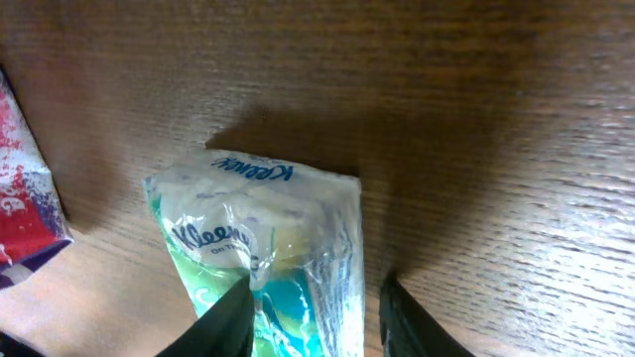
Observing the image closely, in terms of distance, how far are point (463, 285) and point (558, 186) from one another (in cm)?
3.4

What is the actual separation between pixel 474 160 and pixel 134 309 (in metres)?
0.211

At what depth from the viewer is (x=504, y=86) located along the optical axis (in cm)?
5.7

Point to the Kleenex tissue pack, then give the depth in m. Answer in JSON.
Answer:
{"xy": [268, 238], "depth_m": 0.073}

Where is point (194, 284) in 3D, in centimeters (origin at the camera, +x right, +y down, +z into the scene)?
(-3.5, 3.1, 9.3)

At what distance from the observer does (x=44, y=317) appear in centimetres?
31.8

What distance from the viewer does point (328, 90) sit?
0.072 m

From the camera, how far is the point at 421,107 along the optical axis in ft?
0.213

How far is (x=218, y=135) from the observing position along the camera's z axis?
93 mm

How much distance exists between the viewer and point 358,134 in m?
0.074

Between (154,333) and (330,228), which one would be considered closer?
(330,228)

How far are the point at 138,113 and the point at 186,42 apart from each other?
35 millimetres

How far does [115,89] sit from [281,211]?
7.2 centimetres

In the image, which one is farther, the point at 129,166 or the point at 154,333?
the point at 154,333

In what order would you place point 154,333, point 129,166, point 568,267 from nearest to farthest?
1. point 568,267
2. point 129,166
3. point 154,333

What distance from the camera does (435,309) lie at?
9.1 centimetres

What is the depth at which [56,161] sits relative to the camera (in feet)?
0.469

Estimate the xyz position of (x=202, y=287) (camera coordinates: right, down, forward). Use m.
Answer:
(-0.032, 0.031, 0.092)
